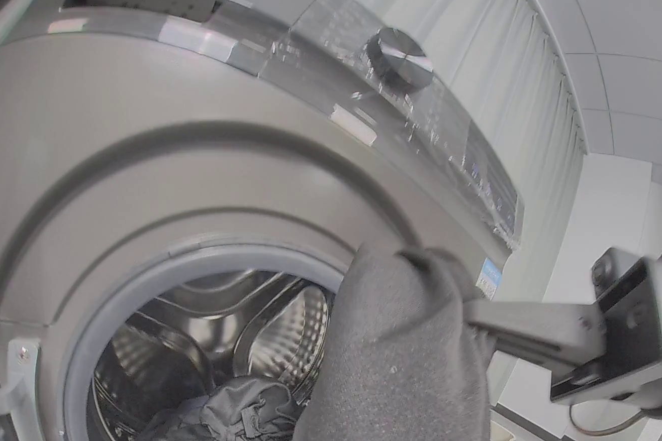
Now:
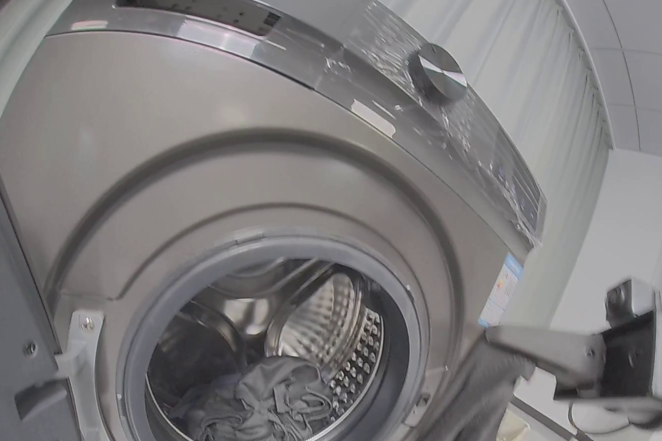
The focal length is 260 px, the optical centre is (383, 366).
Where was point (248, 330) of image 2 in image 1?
[216, 349]
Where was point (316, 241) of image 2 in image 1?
[264, 250]
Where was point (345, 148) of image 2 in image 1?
[298, 144]
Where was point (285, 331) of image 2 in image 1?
[256, 349]
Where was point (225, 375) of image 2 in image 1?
[192, 398]
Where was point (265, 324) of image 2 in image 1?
[232, 342]
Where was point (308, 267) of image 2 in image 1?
[276, 280]
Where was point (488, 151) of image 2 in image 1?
[459, 146]
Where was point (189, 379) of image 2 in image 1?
[155, 403]
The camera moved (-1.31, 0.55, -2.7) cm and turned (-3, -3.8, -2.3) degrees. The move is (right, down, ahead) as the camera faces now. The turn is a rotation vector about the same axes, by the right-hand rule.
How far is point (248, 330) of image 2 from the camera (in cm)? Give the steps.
Same point in image 1: (216, 349)
Lens distortion: too large to triangulate
Estimated depth ≈ 45.8 cm
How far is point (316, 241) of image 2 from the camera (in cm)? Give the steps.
Same point in image 1: (264, 250)
Lens distortion: too large to triangulate
Estimated depth ≈ 18.7 cm
